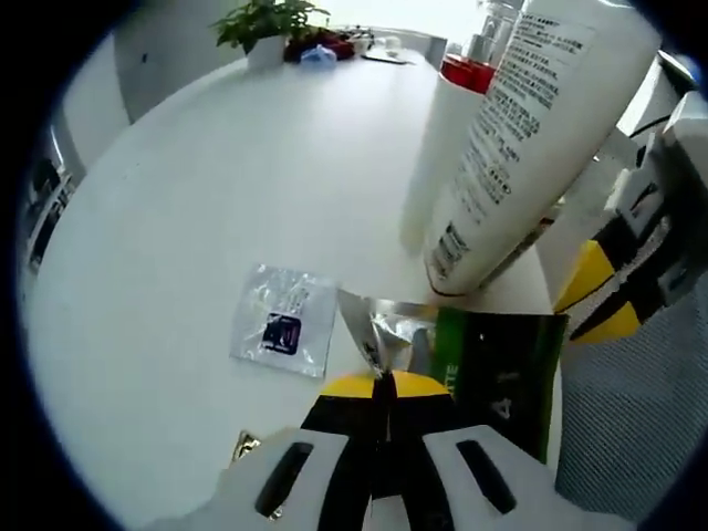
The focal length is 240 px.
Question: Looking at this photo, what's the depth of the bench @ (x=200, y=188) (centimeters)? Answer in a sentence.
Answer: The distance from the camera to the bench @ (x=200, y=188) is 18.3 cm.

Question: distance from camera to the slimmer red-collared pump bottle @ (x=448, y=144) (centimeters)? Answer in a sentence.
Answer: From where the picture was taken, the slimmer red-collared pump bottle @ (x=448, y=144) is about 9.0 cm away.

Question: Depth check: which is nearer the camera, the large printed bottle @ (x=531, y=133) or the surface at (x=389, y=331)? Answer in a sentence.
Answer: For the large printed bottle @ (x=531, y=133) versus the surface at (x=389, y=331), closer to the camera is the large printed bottle @ (x=531, y=133).

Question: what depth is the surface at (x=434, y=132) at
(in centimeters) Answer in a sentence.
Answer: Relative to the camera, the surface at (x=434, y=132) sits at a depth of 9.6 cm.

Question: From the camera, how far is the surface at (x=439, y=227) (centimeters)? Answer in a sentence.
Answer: The camera is separated from the surface at (x=439, y=227) by 10.0 cm.

